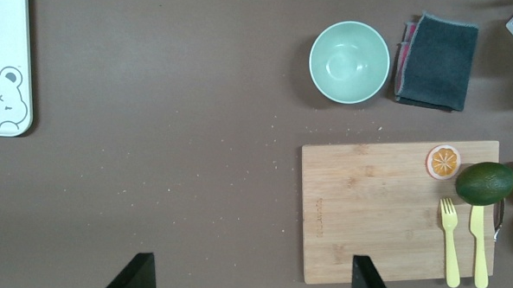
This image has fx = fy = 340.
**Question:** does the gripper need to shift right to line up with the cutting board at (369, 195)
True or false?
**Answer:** True.

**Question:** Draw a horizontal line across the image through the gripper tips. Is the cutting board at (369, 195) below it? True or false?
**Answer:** False.

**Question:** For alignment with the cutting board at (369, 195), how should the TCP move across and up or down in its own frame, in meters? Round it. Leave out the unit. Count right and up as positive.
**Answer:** (0.16, -0.08)

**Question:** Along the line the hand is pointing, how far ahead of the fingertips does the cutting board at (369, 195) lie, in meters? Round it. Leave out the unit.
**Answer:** 0.38

